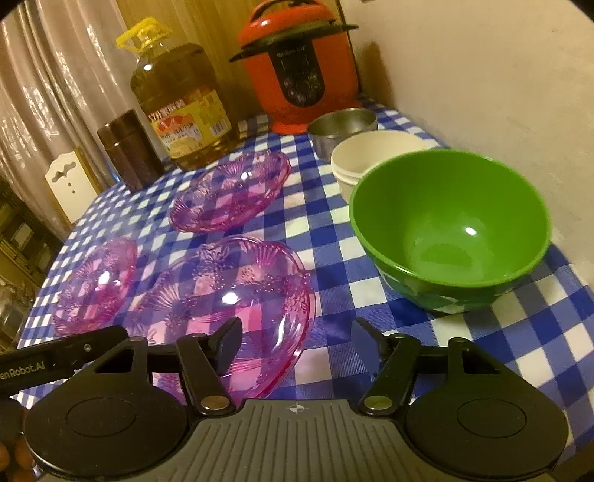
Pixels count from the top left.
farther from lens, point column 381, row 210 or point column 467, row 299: Point column 381, row 210.
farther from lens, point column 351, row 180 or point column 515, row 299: Point column 351, row 180.
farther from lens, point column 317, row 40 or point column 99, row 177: Point column 99, row 177.
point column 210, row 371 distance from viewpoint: 3 inches.
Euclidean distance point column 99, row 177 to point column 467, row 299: 76 inches.
